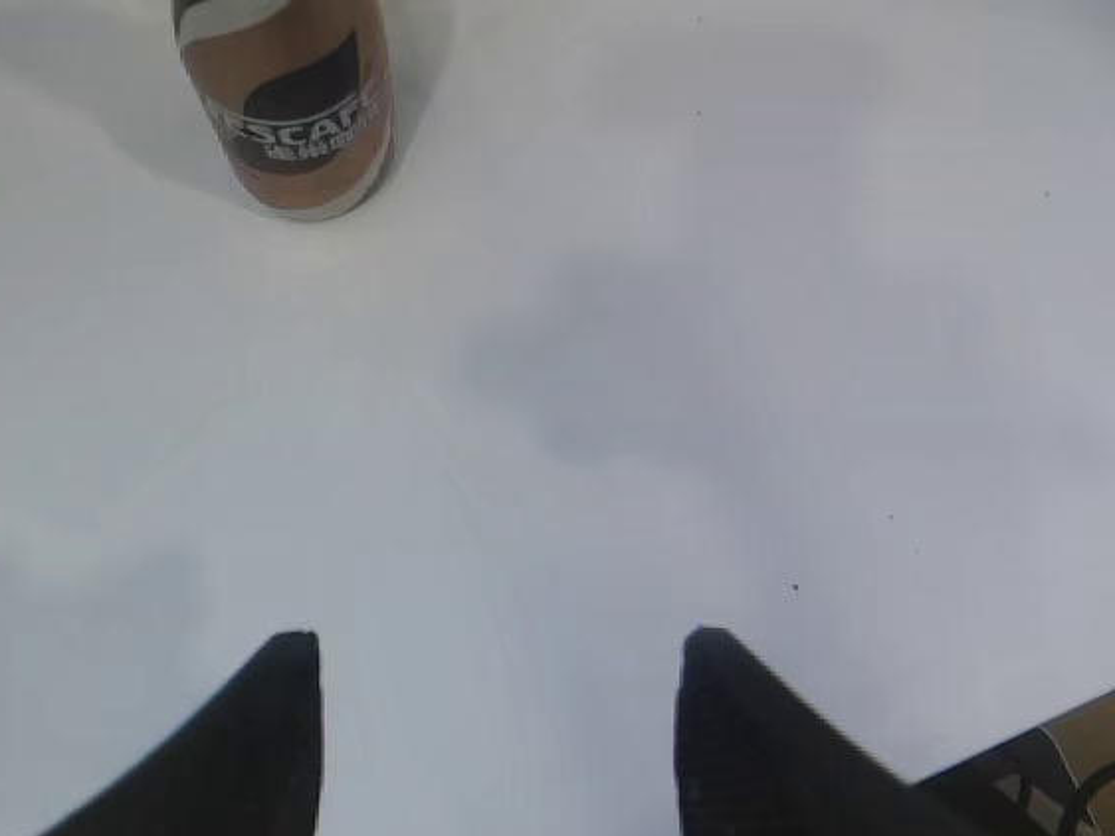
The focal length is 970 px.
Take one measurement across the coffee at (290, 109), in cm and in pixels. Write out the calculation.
Real span ≈ 5.6 cm
Edges: (206, 109), (391, 109)
Span in the image = 391 - 206 = 185 px
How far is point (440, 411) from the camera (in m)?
0.33
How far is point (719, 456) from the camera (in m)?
0.33
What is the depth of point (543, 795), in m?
0.30
